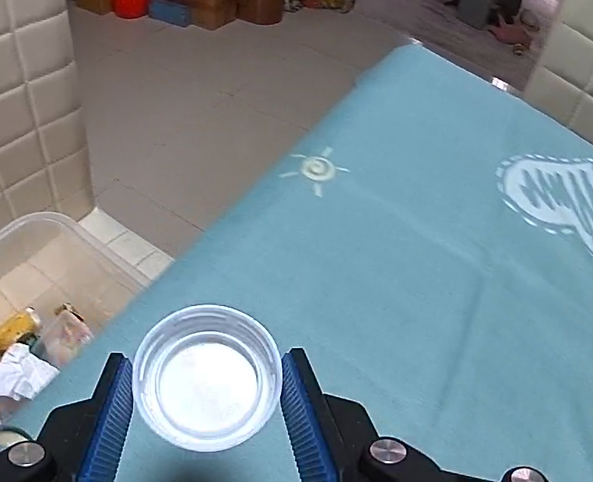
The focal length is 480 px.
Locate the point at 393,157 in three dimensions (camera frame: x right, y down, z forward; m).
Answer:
(0.074, -0.061, 0.350)

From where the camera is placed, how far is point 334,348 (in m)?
0.24

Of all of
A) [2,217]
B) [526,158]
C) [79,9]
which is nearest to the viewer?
[526,158]

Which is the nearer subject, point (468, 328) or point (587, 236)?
point (468, 328)

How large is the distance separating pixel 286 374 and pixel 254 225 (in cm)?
17.5

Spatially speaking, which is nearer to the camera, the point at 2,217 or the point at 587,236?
the point at 587,236

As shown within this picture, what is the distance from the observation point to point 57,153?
526 millimetres

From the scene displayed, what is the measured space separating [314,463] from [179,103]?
1.68 metres

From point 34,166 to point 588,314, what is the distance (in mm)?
579

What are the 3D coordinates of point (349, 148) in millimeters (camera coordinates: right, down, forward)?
(40, -67, 346)

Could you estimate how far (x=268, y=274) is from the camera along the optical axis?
0.856 ft

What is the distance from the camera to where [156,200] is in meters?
1.31

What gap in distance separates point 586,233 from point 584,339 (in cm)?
11.0

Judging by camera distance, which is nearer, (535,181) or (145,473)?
(145,473)

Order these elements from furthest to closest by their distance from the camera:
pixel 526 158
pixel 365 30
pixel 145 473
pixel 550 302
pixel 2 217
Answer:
pixel 365 30 > pixel 2 217 > pixel 526 158 > pixel 550 302 > pixel 145 473

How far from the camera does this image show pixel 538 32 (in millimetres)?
3057

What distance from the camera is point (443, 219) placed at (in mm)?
317

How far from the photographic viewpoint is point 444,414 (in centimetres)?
22.6

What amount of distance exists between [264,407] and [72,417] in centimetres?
5.4

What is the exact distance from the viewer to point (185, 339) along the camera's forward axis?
0.13m

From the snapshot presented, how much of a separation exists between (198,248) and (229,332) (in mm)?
144

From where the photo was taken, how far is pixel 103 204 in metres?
1.27

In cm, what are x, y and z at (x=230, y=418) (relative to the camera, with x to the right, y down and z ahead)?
(-1.7, 4.8, 12.3)
